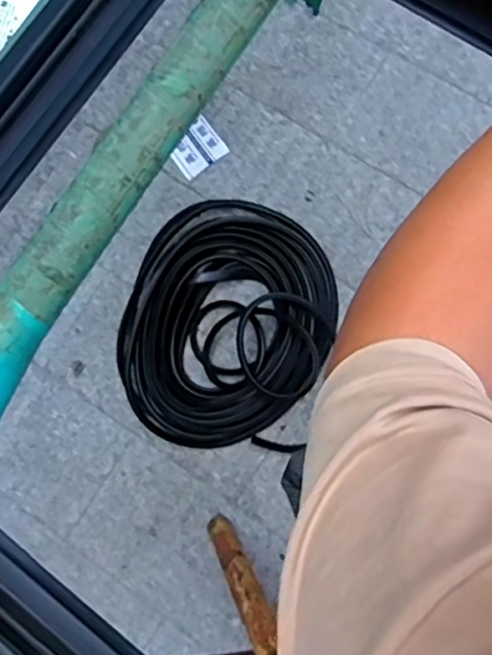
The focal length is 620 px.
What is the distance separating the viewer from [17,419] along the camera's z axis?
1.554m

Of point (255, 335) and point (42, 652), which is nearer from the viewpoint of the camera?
point (42, 652)

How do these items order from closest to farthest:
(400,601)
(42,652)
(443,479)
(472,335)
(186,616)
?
(400,601) → (443,479) → (472,335) → (42,652) → (186,616)

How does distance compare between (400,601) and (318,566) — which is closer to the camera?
(400,601)

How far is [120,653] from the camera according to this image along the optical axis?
439 mm

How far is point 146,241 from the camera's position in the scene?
1.571 m

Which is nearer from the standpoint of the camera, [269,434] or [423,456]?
[423,456]

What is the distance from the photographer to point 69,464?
154.3cm

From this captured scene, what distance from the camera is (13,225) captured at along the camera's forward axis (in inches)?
63.93

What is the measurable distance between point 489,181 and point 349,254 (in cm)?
121.0

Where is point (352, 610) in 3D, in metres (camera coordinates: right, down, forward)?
(0.033, 0.085, 0.195)

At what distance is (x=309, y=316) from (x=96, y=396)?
0.556 m

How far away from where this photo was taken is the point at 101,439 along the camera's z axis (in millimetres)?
1542

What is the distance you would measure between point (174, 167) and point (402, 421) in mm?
1440

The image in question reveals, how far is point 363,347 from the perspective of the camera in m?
0.288

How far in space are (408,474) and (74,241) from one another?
34.1 cm

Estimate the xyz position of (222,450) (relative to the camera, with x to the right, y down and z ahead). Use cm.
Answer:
(-5.5, 28.9, 150.9)

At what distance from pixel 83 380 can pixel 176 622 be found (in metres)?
0.592

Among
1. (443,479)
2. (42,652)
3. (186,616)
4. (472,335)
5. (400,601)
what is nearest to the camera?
(400,601)

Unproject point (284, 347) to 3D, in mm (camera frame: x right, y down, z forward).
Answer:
(91, 45, 1478)

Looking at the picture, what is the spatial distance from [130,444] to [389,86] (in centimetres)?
109.1

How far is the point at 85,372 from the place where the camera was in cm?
156.0

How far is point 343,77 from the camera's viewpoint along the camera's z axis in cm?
155.2
